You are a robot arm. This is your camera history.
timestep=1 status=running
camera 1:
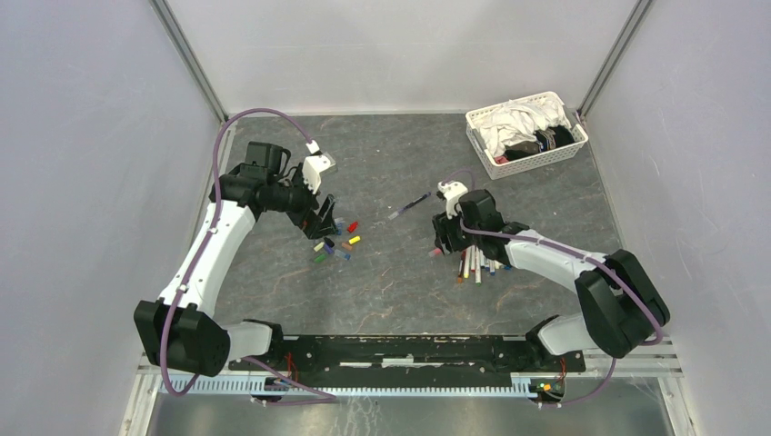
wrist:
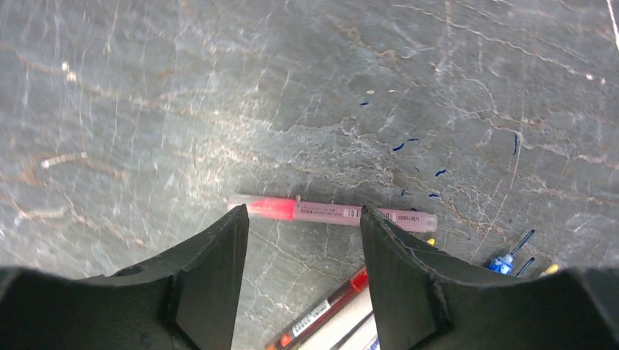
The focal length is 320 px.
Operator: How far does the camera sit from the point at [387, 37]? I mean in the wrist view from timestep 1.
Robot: Its depth is about 0.174 m.
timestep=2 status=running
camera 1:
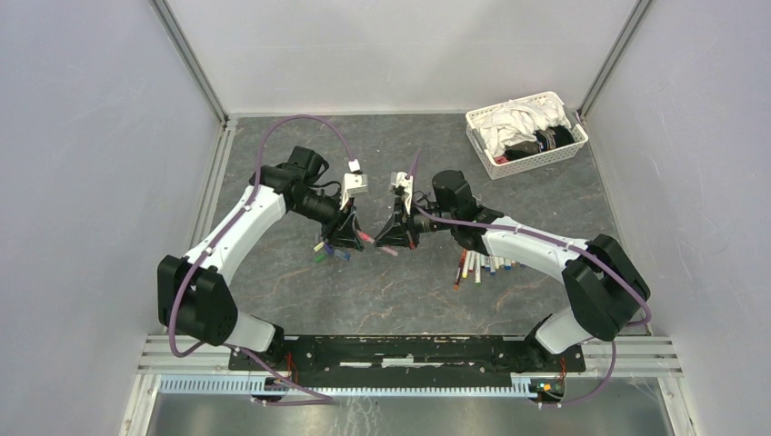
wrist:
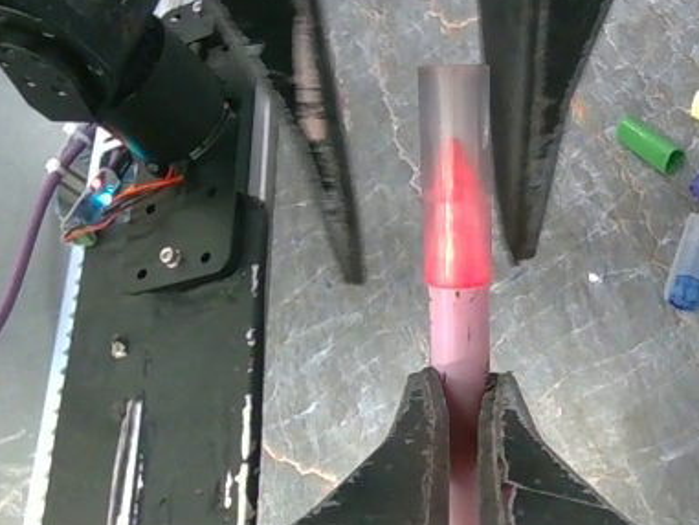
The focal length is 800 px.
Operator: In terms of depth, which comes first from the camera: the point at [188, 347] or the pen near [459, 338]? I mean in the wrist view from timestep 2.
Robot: The closer one is the pen near [459, 338].
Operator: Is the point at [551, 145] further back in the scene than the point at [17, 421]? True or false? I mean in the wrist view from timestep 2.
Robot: false
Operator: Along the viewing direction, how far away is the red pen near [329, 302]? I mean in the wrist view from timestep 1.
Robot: Roughly 0.193 m from the viewpoint.
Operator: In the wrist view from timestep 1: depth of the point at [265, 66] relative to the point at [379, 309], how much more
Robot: Something like 0.073 m.
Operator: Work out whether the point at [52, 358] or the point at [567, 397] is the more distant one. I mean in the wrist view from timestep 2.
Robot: Farther: the point at [52, 358]
